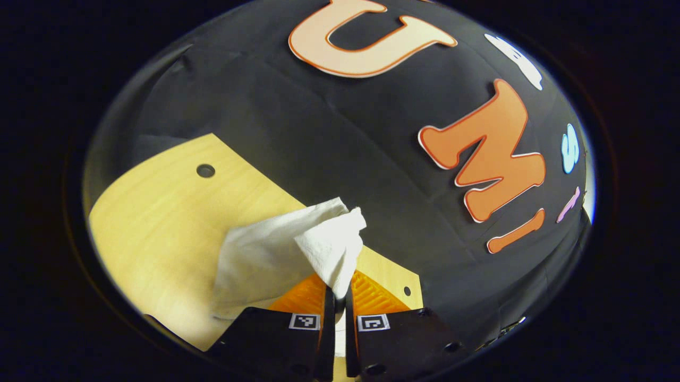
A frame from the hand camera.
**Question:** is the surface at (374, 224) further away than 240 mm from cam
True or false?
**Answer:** true

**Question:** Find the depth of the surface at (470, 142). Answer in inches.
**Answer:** 10.7 in

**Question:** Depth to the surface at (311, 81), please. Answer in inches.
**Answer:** 11.1 in

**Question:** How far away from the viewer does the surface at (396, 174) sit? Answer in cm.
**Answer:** 38.4 cm

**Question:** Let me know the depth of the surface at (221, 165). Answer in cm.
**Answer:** 43.3 cm

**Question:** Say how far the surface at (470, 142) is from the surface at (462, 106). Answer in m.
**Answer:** 0.092 m

